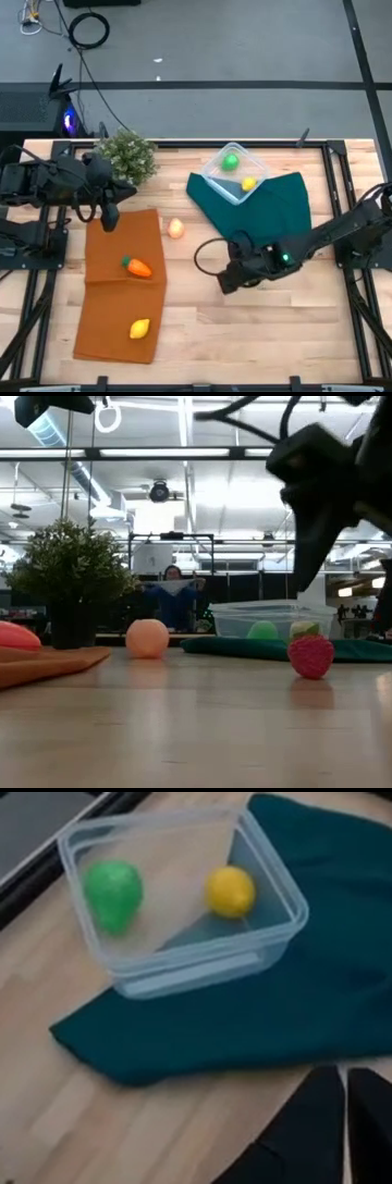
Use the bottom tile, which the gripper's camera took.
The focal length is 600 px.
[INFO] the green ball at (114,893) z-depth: 521 millimetres
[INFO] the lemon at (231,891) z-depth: 529 millimetres
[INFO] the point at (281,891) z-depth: 490 millimetres
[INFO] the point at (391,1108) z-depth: 83 millimetres
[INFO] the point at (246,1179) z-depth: 65 millimetres
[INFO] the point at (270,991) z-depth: 505 millimetres
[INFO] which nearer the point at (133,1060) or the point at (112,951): the point at (133,1060)
